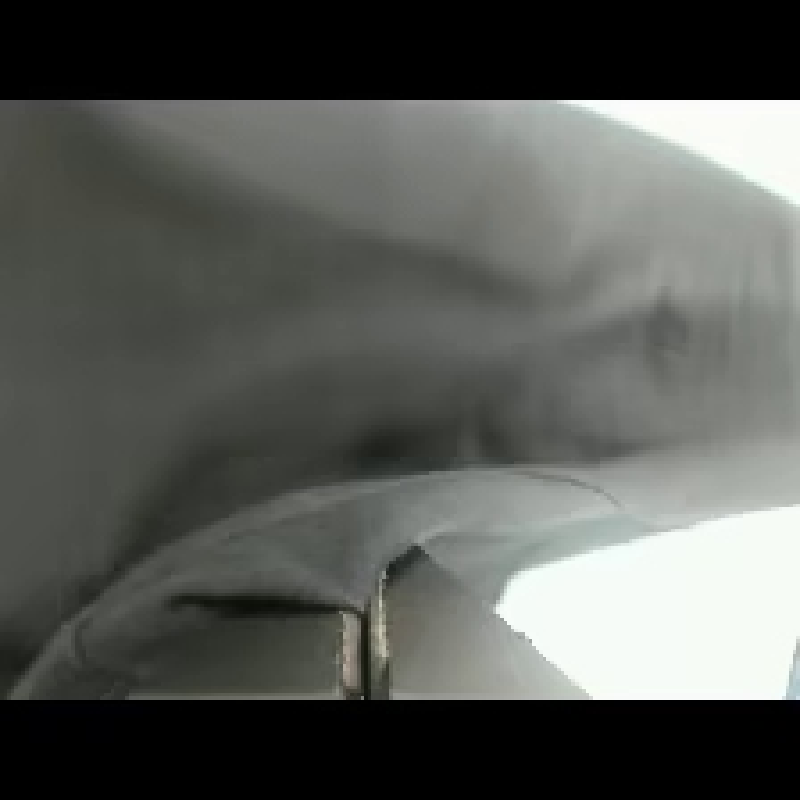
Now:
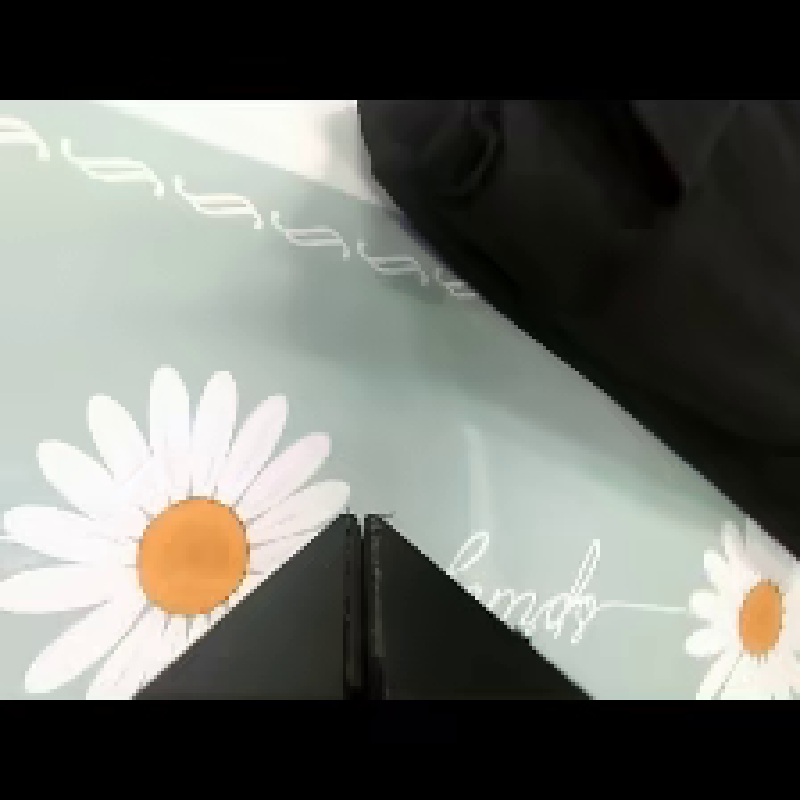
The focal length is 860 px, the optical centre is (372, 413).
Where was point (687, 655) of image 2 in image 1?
out of view
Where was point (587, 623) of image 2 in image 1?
out of view
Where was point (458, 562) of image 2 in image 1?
out of view
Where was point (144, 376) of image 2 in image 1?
out of view
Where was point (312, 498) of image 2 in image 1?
out of view
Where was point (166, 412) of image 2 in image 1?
out of view
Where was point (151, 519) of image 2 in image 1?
out of view
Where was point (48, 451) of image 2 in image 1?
out of view
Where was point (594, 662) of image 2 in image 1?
out of view
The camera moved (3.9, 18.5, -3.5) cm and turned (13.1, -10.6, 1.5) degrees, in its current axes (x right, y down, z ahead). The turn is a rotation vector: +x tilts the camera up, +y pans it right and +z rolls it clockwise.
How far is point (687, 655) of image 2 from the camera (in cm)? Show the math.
Same point in image 1: out of view, so can't triangulate
Estimated depth ≈ 40.7 cm
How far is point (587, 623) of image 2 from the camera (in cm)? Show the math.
Same point in image 1: out of view, so can't triangulate
Estimated depth ≈ 37.0 cm
